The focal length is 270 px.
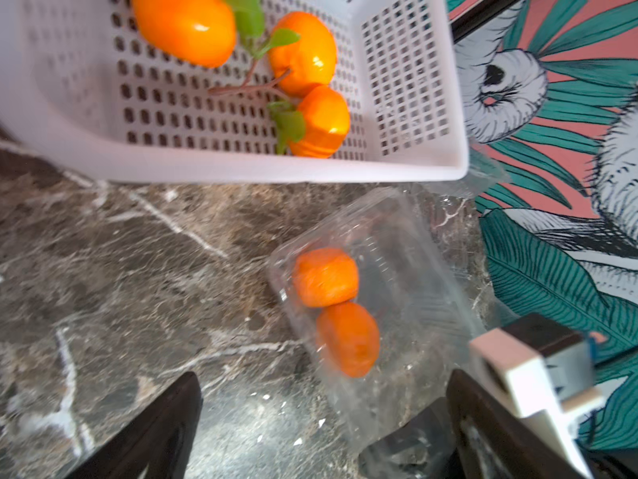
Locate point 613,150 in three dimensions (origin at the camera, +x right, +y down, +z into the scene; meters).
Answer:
(0.494, -0.140, 0.441)

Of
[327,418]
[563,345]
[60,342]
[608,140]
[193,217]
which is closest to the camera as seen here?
[563,345]

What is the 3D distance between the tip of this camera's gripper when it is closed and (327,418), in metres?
0.211

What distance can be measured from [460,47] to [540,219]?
0.383 metres

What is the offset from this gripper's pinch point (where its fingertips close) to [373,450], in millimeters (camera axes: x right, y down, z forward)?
(37, 90, 95)

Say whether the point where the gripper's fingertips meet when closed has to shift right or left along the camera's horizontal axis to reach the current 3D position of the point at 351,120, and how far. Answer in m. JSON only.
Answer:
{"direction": "right", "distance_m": 0.039}

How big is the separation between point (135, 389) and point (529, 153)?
2.262 feet

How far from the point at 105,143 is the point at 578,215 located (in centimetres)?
68.5

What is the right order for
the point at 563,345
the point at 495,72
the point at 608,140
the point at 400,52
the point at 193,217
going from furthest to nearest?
the point at 495,72 > the point at 608,140 > the point at 400,52 > the point at 193,217 > the point at 563,345

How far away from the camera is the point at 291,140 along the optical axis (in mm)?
217

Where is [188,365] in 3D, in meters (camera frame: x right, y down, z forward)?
(-0.096, 0.086, 0.201)

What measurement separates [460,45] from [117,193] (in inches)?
27.47

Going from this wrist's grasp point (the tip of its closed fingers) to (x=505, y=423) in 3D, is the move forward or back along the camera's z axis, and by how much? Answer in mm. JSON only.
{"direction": "back", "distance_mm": 27}

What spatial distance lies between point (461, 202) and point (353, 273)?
372 mm

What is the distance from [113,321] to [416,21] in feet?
1.306

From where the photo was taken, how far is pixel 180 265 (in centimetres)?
20.3

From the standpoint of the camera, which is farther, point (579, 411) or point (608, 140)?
point (608, 140)

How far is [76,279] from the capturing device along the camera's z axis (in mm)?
167

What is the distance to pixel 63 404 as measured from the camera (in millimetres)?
159

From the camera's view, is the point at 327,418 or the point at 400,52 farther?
the point at 400,52

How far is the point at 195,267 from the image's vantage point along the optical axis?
0.689 feet

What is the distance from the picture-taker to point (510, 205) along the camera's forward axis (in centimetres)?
57.1

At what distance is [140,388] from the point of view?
7.17 inches

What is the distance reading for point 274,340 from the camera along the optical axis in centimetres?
24.5

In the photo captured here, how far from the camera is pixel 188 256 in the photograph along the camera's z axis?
207mm

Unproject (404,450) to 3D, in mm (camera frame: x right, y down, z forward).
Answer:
(61, 141, 195)

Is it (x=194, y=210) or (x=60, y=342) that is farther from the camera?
(x=194, y=210)
